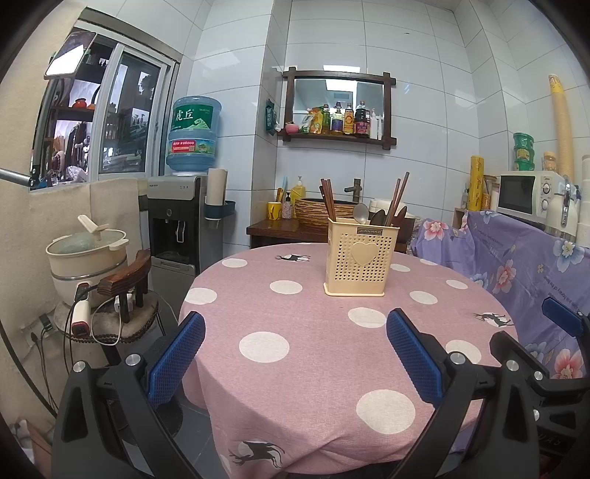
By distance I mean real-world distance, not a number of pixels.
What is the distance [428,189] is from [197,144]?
4.693 ft

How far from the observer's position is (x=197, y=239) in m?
0.984

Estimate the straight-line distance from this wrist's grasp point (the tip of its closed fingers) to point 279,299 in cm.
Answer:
31.9

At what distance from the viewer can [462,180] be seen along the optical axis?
1237 millimetres

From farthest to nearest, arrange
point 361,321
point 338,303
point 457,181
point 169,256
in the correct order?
1. point 457,181
2. point 169,256
3. point 338,303
4. point 361,321

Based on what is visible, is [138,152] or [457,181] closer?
[138,152]

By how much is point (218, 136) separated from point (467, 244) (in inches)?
57.85

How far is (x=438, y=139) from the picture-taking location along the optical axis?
1209 millimetres

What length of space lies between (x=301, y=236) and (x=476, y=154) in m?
1.451

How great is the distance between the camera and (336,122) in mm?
1254

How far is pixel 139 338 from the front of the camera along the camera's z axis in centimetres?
44.7

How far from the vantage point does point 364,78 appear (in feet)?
3.788

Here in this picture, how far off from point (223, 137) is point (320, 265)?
3.020 feet

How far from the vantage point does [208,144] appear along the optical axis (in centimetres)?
96.8

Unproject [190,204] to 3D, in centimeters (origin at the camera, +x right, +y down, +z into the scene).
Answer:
(-46.7, -19.1, 91.8)

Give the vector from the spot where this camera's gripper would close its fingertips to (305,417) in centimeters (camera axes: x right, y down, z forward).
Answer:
(1.1, 14.2, 5.6)

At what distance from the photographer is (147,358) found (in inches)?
2.64

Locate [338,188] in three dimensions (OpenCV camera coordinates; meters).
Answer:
(0.286, -0.391, 1.443)

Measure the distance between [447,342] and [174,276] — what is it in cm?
113.6

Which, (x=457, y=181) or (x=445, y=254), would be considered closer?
(x=445, y=254)

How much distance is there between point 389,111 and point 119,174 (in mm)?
1640

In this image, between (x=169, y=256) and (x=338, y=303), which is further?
(x=169, y=256)

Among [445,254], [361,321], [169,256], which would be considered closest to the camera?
[361,321]

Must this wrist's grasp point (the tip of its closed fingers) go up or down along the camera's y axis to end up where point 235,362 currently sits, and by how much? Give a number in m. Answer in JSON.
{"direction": "down", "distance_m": 0.116}

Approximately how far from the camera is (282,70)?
49.36 inches

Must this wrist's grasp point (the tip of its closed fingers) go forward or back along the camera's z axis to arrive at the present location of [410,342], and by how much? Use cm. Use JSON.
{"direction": "back", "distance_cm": 4.9}

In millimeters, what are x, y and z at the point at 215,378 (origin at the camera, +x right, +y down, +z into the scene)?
(-97, 159, 228)
